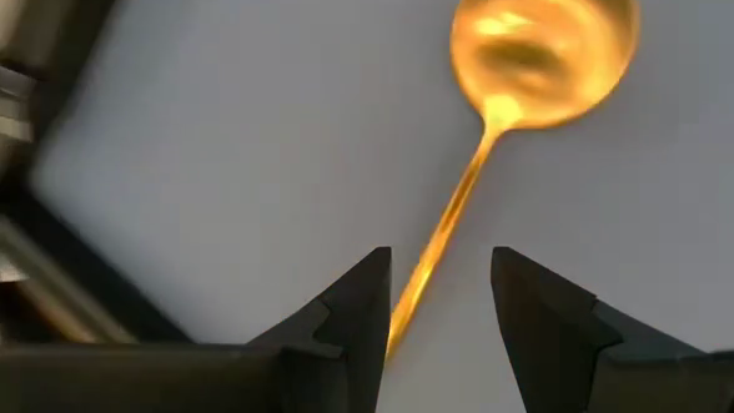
Q1. Quick check: is the yellow handle near (437, 246) within 4 inches of the fingertips on the gripper, as the crow flies? Reply YES or NO.
A1. YES

Q2. To get the yellow handle near (437, 246) onto the gold spoon near (544, 25), is the required image direction down or up?
A2. up

Q3. Is it left or right that the gold spoon near (544, 25) needs to move in order to be horizontally centred in the image?
A3. left

